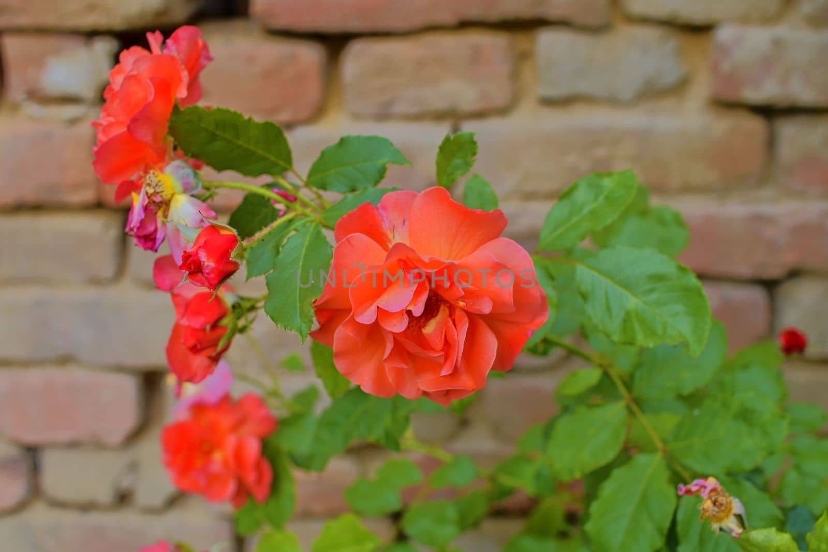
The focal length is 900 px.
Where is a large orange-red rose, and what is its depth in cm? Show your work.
Pixel: (426, 297)
Opposite edges: (316, 300), (543, 294)
Size in the image = sqrt((543 - 316)^2 + (300 - 294)^2) = 227 px
Real size: about 8.2 cm
Distance from the camera = focal length * real size / size in the image = 900 * 8.2 / 227 = 32.5 cm
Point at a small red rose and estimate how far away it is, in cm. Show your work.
Pixel: (211, 257)
Opposite edges: (196, 285), (227, 228)
Size in the image = sqrt((227 - 196)^2 + (285 - 228)^2) = 65 px
Real size: about 2.3 cm
Distance from the camera = focal length * real size / size in the image = 900 * 2.3 / 65 = 31.8 cm
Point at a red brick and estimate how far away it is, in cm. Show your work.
Pixel: (621, 147)
Opposite edges: (479, 152), (765, 147)
Size in the image = sqrt((765 - 479)^2 + (152 - 147)^2) = 286 px
Real size: about 19.8 cm
Distance from the camera = focal length * real size / size in the image = 900 * 19.8 / 286 = 62.3 cm
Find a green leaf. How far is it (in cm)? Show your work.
Pixel: (644, 299)
Opposite edges: (575, 267), (710, 327)
Size in the image = sqrt((710 - 575)^2 + (327 - 267)^2) = 148 px
Real size: about 6.4 cm
Distance from the camera = focal length * real size / size in the image = 900 * 6.4 / 148 = 38.9 cm
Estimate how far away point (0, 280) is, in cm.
65.9
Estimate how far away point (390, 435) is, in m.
0.463
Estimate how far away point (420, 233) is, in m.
0.326
